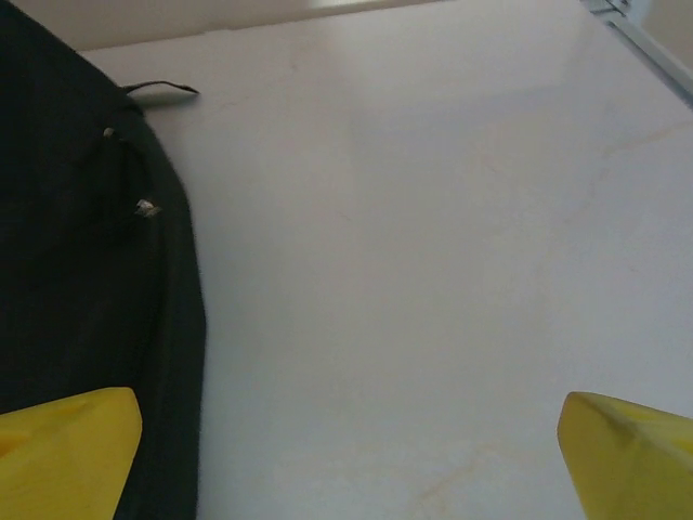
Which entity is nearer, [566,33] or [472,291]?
[472,291]

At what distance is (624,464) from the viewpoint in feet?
0.243

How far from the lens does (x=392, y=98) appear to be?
0.294 meters

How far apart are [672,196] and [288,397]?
0.218 m

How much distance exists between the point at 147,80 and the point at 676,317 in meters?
0.377

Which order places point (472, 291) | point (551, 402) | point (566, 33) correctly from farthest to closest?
point (566, 33) → point (472, 291) → point (551, 402)

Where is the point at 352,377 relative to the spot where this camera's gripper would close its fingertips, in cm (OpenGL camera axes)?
(0.2, -1.5, -8.2)

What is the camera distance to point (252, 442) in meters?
0.164

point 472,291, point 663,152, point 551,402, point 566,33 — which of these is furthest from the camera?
point 566,33

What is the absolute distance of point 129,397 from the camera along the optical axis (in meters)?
0.093

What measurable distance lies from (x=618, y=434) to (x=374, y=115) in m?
0.246

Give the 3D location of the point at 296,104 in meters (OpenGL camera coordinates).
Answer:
(-0.034, 0.109, -0.299)

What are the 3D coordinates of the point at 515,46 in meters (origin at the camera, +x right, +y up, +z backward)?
(0.131, 0.163, -0.321)

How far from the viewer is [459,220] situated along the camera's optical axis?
8.73 inches

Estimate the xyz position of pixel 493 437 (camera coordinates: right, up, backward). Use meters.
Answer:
(0.055, -0.066, -0.157)

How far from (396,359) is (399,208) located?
0.087 metres

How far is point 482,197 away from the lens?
0.754 feet

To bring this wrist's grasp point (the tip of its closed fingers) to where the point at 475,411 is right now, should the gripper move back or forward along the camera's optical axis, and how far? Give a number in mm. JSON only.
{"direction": "forward", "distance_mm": 70}

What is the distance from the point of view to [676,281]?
0.623 feet

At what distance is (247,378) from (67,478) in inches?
4.25

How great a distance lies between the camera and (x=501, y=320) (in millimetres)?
186

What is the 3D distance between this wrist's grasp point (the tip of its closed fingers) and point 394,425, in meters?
0.077

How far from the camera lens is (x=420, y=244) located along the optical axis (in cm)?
21.5

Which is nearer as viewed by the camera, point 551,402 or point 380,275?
point 551,402

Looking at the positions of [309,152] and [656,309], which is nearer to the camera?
[656,309]

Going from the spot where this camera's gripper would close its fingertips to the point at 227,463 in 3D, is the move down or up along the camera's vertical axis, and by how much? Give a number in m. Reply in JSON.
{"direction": "down", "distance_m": 0.043}

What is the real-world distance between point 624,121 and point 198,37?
344mm
